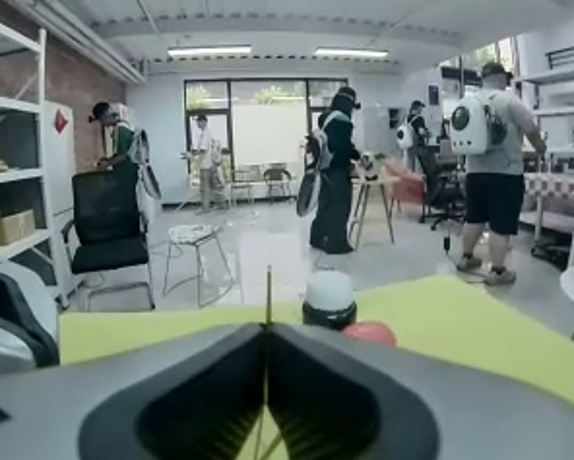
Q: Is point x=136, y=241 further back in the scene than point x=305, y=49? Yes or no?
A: No.
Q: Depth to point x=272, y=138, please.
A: 3.9 metres.
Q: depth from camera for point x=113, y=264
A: 1.6 metres.
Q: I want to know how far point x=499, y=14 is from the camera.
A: 2.5 metres.
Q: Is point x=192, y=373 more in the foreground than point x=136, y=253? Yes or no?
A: Yes.
